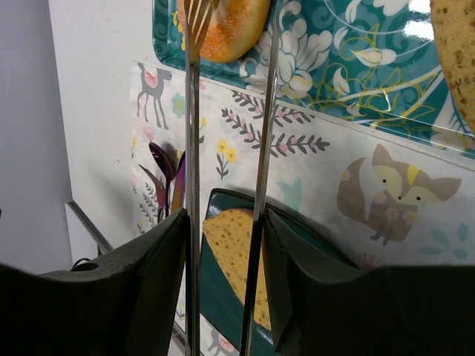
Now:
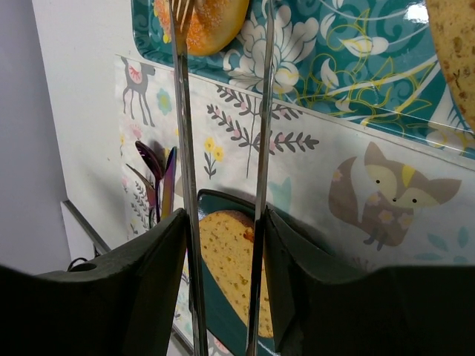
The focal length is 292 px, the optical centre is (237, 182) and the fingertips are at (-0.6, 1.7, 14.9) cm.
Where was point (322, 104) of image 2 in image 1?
[334, 109]
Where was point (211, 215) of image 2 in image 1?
[225, 212]
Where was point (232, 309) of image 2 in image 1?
[241, 305]
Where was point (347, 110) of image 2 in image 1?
[358, 114]
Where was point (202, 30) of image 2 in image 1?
[223, 39]
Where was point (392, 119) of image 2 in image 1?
[399, 123]
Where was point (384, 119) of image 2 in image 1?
[392, 123]
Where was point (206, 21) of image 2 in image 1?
[228, 31]
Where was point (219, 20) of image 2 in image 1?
[240, 31]
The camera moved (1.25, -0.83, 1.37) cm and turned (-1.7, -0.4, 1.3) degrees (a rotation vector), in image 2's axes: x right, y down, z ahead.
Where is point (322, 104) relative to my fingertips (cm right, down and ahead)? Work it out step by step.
Match in image 1: (334, 109)
Lens distortion: small
Corrected for the turn = (334, 109) rotated by (1.7, 0.4, -1.3) degrees = (335, 97)
Disparity in x = 335 - 322 = 13 px
Pixels from centre = 335 - 237 = 98 px
Depth = (focal length * move right - pixels from centre * move ahead) / disparity = (292 * 1.25 - 98 * 1.37) / 13 = (365 - 134.26) / 13 = 230.74 / 13 = 17.7 cm
Right of the camera = (x - centre x) * depth / focal length = (322 - 237) * 17.7 / 292 = 5.2 cm
Down from the camera = (y - centre y) * depth / focal length = (104 - 182) * 17.7 / 292 = -4.7 cm
Offset = (right, down, depth) - fingertips = (5.2, -4.7, 17.7) - (-0.6, 1.7, 14.9) = (5.8, -6.4, 2.8) cm
Between the fingers? no
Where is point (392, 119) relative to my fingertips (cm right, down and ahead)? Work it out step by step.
Match in image 1: (399, 123)
Lens distortion: small
Corrected for the turn = (399, 123) rotated by (1.7, 0.4, -1.3) degrees = (401, 110)
Disparity in x = 401 - 392 = 9 px, too small to triangulate
Estimated depth ≈ 14.9 cm
Right of the camera = (x - centre x) * depth / focal length = (392 - 237) * 14.9 / 292 = 7.9 cm
Down from the camera = (y - centre y) * depth / focal length = (119 - 182) * 14.9 / 292 = -3.2 cm
Offset = (right, down, depth) - fingertips = (7.9, -3.2, 14.9) - (-0.6, 1.7, 14.9) = (8.5, -4.9, 0.0) cm
Between the fingers? no
